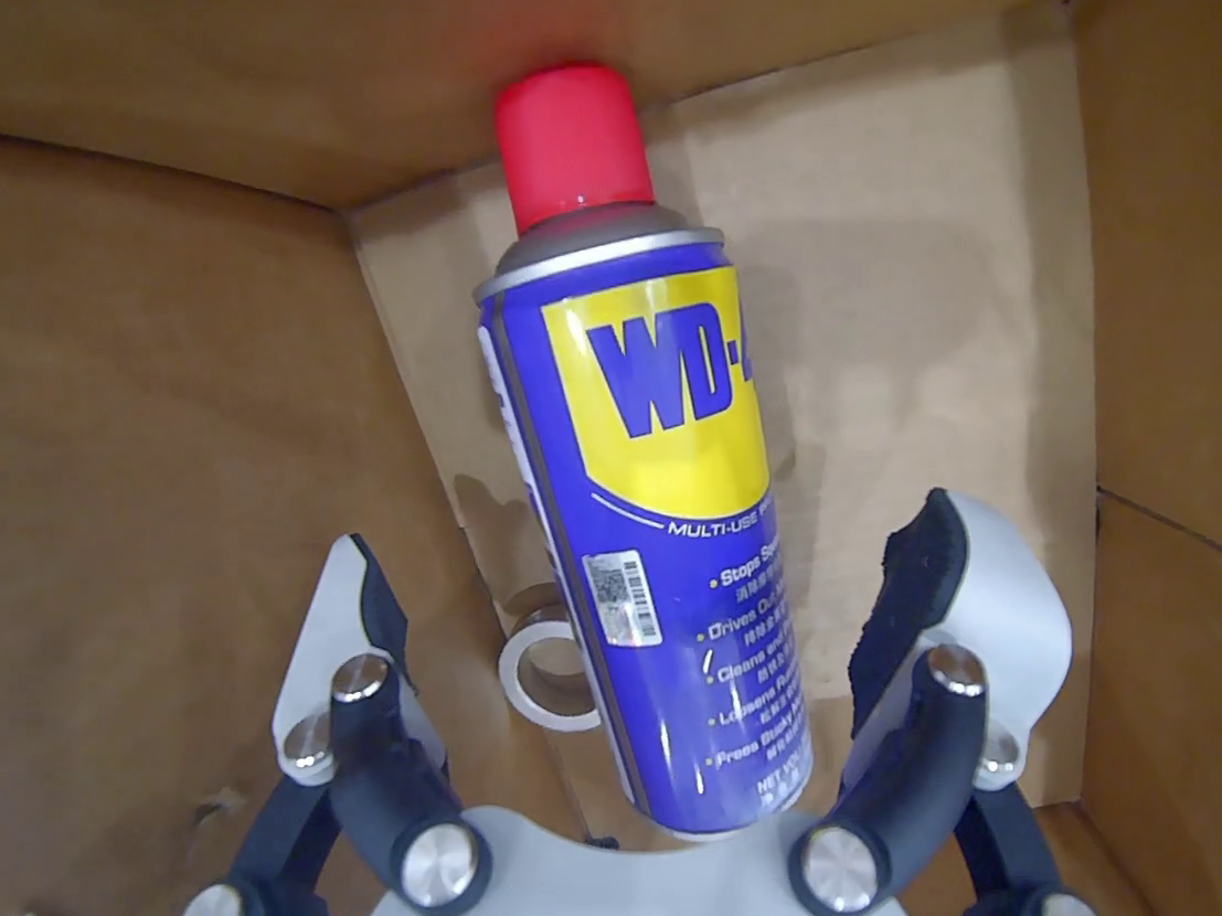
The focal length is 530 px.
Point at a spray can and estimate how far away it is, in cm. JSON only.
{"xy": [648, 472], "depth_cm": 11.6}
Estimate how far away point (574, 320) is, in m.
0.105
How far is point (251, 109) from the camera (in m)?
0.093
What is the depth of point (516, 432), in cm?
12.4
